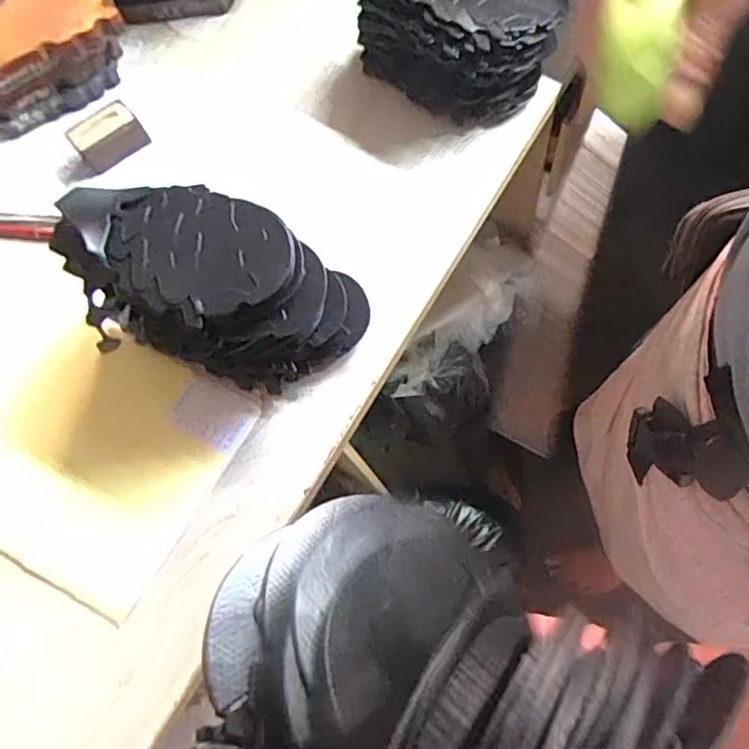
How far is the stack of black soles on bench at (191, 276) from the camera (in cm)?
48.8
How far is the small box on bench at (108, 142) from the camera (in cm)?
60.4
